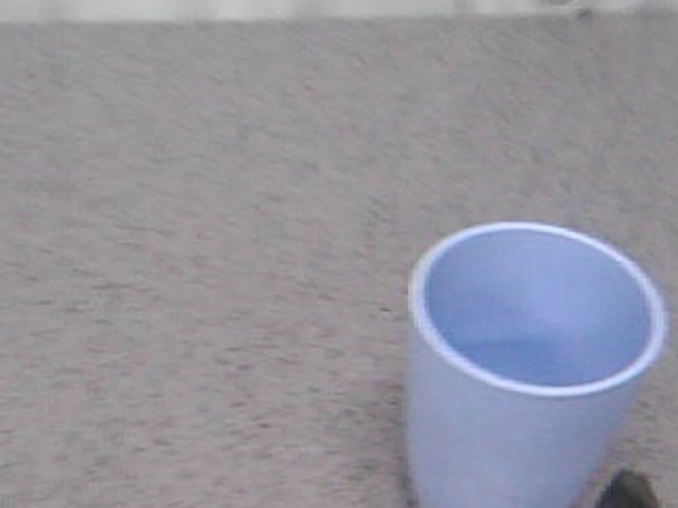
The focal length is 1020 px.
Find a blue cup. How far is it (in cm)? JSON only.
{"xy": [540, 327], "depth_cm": 36.9}
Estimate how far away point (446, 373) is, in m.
0.307
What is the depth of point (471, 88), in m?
0.605
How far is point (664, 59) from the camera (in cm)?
64.1
